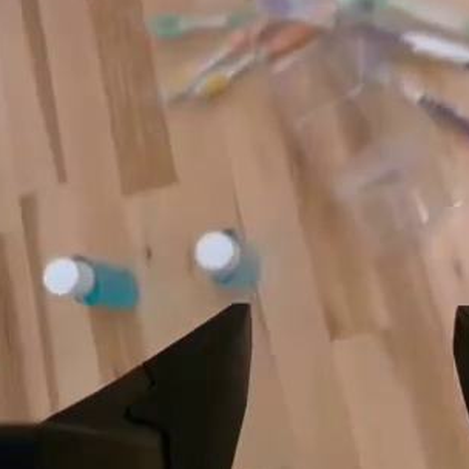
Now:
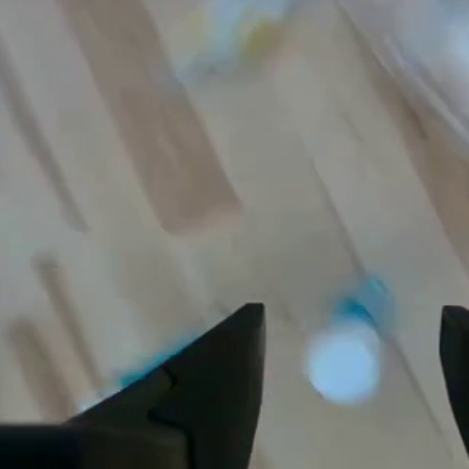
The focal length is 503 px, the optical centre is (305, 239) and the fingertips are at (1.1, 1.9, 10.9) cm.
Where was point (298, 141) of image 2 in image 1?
[225, 153]
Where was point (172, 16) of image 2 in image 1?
[165, 64]
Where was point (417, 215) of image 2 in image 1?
[286, 212]
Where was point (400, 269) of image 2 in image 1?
[269, 243]
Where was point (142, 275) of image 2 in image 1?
[97, 219]
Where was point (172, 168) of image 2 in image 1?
[139, 153]
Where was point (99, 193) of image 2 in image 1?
[83, 160]
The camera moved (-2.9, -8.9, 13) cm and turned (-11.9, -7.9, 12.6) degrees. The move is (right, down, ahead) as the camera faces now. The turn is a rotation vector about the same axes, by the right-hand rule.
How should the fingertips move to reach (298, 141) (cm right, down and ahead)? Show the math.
Match in image 1: (225, 153)
Lens distortion: small
Without the rotation = (225, 153) rotated by (11.9, 7.9, -12.6) degrees = (263, 56)
Disparity in y = 56 - 141 = -85 px
Pixels from centre = 56 - 239 = -183 px
Depth = (focal length * move down - pixels from centre * move ahead) / disparity = (503 * (-8.9) - (-183) * 13) / (-85) = (-4476.7 - (-2379)) / (-85) = -2097.7 / (-85) = 24.7 cm
Right of the camera = (x - centre x) * depth / focal length = (298 - 305) * 24.7 / 503 = -0.3 cm
Down from the camera = (y - centre y) * depth / focal length = (141 - 239) * 24.7 / 503 = -4.8 cm
Offset = (right, down, depth) - fingertips = (-0.3, -4.8, 24.7) - (1.1, 1.9, 10.9) = (-1.4, -6.7, 13.8) cm
If I closed now, would that point be between the fingertips? no
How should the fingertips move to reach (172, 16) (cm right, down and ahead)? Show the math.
Match in image 1: (165, 64)
Lens distortion: small
Without the rotation = (165, 64) rotated by (11.9, 7.9, -12.6) degrees = (180, -24)
Disparity in y = -24 - 16 = -40 px
Pixels from centre = -24 - 239 = -263 px
Depth = (focal length * move down - pixels from centre * move ahead) / disparity = (503 * (-8.9) - (-263) * 13) / (-40) = (-4476.7 - (-3419)) / (-40) = -1057.7 / (-40) = 26.4 cm
Right of the camera: about -7.1 cm
Down from the camera: about -11.9 cm
Offset = (right, down, depth) - fingertips = (-7.1, -11.9, 26.4) - (1.1, 1.9, 10.9) = (-8.2, -13.8, 15.5) cm
If I closed now, would that point be between the fingertips? no
